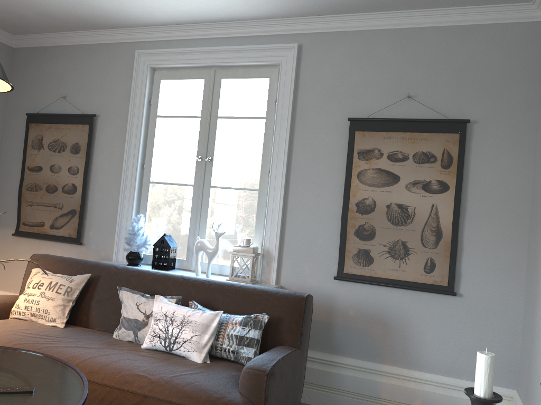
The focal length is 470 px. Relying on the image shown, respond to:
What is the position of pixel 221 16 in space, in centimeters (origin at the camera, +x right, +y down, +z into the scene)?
(-37, -138, 354)

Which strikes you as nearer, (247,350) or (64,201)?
(247,350)

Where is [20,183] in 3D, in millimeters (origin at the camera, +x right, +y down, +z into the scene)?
(-2282, -148, 4283)

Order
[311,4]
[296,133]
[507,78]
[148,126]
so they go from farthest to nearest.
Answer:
[148,126] > [296,133] > [311,4] > [507,78]

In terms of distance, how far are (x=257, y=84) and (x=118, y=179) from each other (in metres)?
1.42

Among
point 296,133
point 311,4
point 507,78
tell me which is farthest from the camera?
point 296,133

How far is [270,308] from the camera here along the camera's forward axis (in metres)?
2.77

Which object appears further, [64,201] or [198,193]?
[64,201]

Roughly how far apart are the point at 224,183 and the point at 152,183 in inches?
25.8

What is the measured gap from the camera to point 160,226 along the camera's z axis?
12.6 feet

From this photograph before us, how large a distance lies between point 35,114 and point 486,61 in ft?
12.3

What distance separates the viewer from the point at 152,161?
3.91 metres

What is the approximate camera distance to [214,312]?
2647 mm

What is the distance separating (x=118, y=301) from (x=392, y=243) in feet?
6.10

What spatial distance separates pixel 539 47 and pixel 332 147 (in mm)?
1439

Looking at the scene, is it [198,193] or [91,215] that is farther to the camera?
[91,215]

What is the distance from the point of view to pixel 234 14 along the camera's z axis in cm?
348

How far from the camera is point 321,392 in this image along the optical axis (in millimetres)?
3208

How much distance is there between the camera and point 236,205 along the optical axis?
3.62 meters

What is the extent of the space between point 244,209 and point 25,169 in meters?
2.17

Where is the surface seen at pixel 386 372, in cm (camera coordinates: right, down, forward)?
(76, 114, 309)

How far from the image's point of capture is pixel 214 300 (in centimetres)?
290

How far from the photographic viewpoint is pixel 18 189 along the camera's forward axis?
4.34 m
